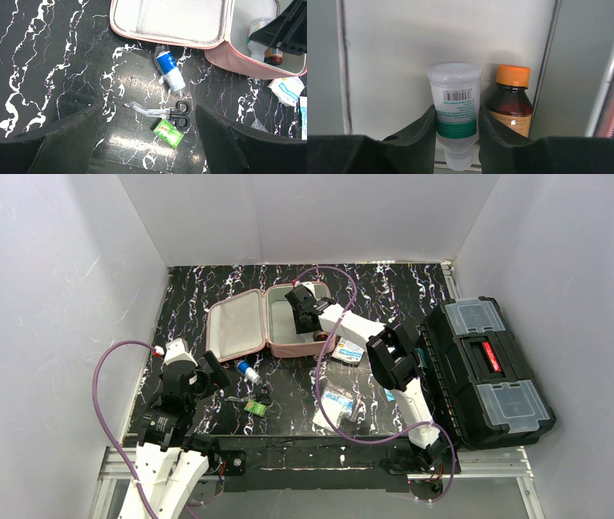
What's the distance to the orange cap at (513, 76) from the camera position in centimetres?
13.3 cm.

hand lined up w/ the orange cap at (513, 76) to within 3 cm?
No.

Report fingertip-to-white bottle at (455, 105) range. (Unit: centimetres)
3.2 cm.

